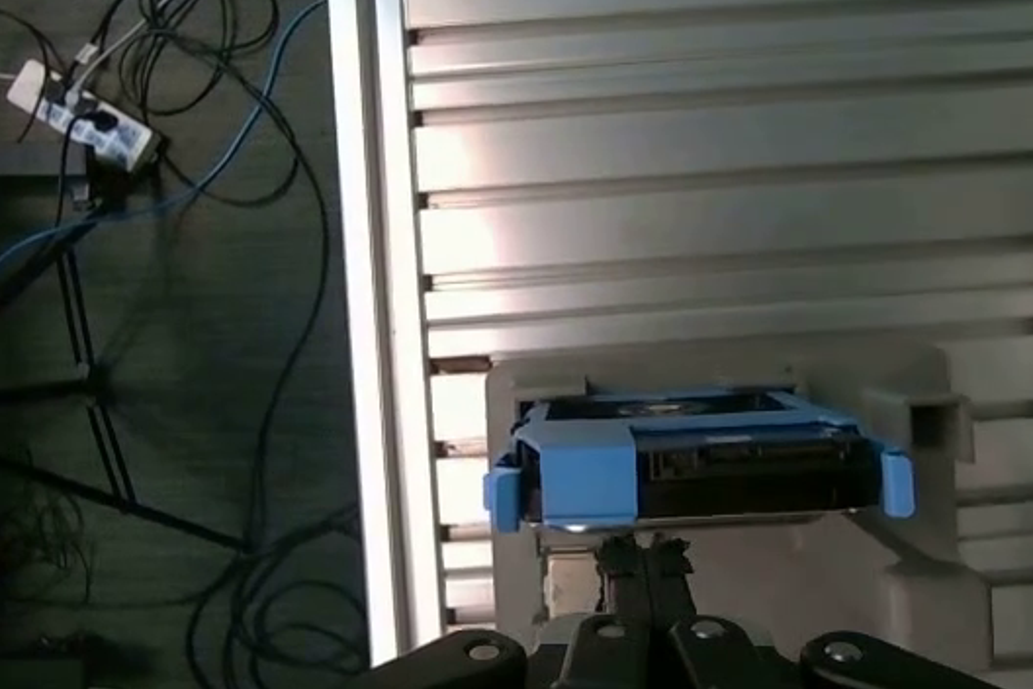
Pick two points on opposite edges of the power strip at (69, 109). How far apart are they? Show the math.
Actual size ≈ 23.6 cm
Edges: (17, 78), (148, 157)
Apparent size = sqrt((148 - 17)^2 + (157 - 78)^2) = 153 px
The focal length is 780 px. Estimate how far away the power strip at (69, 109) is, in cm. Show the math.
Distance = focal length * actual size / apparent size = 780 * 23.6 / 153 = 120.3 cm
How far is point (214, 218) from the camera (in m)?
1.207
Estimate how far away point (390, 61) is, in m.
0.372
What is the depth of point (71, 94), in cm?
116.9
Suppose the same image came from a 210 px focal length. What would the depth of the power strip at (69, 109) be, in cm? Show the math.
Distance = focal length * actual size / apparent size = 210 * 23.6 / 153 = 32.4 cm
